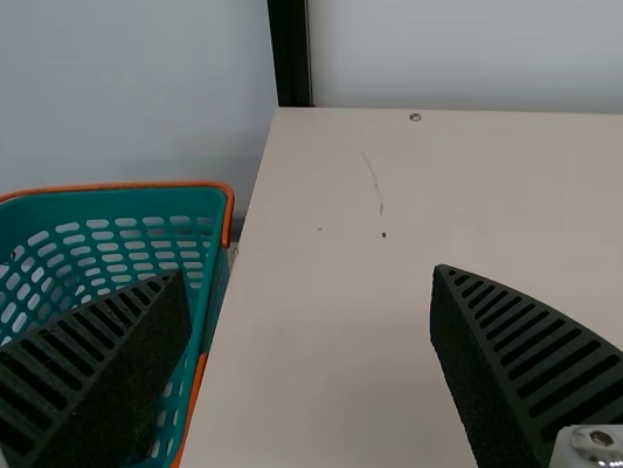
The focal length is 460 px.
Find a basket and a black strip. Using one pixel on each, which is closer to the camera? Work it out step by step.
Basket: pixel (54, 248), depth ≈ 55.5 cm
Black strip: pixel (285, 22), depth ≈ 49.4 cm
Comparison: 49.4 < 55.5
Closer: black strip
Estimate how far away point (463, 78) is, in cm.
57.2
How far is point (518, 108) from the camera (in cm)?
59.6
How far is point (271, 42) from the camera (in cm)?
50.9
